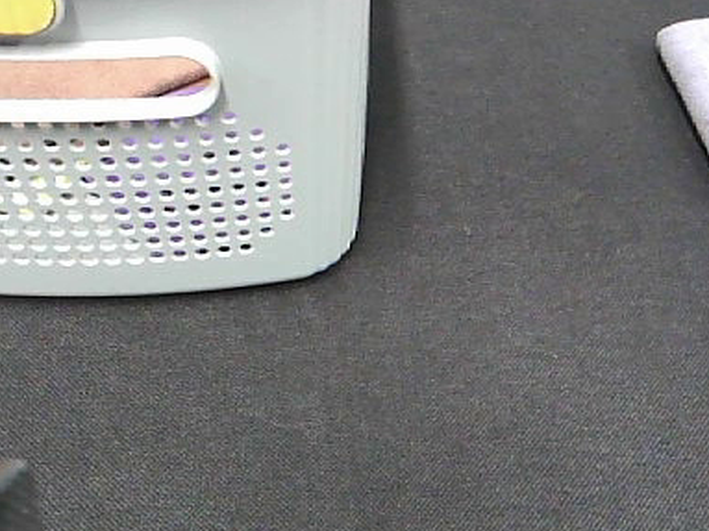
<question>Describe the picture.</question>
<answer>A pale grey plastic basket with round holes and colourful things inside sits on a dark woven surface, with part of a light, soft-looking item at the right edge.</answer>
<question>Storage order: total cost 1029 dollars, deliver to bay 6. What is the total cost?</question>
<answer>The total cost is 1029 dollars.</answer>
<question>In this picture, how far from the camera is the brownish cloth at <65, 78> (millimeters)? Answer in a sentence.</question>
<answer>It's 389 mm away.</answer>
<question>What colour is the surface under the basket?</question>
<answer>The surface is dark grey.</answer>
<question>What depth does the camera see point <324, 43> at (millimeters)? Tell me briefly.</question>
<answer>Approximately 334 mm.</answer>
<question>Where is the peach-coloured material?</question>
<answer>It is inside the basket, showing through the handle slot.</answer>
